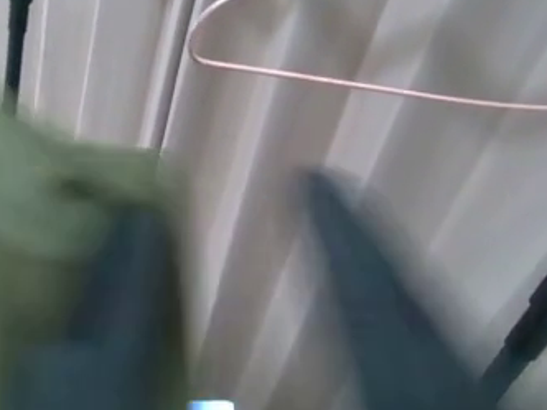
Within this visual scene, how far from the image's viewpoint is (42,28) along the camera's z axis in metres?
0.94

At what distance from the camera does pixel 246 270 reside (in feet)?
3.04

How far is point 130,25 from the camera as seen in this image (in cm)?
85.0

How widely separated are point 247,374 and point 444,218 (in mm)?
536

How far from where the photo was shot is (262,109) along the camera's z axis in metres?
0.79

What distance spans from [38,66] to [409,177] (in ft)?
2.36

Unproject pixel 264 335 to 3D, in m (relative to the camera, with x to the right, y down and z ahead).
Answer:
(-0.020, 0.241, 1.009)

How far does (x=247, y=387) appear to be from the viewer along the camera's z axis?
1.08m

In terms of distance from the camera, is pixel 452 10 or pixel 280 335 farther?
pixel 280 335

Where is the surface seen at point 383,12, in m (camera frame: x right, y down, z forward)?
(0.136, -0.245, 0.708)

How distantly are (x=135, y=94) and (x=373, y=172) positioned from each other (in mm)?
429

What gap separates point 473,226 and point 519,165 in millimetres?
96

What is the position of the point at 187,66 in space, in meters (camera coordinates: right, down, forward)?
(-0.133, -0.212, 0.814)

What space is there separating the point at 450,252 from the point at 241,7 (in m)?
0.45

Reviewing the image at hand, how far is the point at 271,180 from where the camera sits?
825mm

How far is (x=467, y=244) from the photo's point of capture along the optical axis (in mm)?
749

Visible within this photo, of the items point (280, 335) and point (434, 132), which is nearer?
point (434, 132)

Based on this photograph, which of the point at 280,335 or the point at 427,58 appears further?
the point at 280,335

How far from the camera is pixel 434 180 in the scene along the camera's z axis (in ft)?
2.39

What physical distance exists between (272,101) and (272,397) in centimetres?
58.7

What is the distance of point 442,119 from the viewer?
700 mm
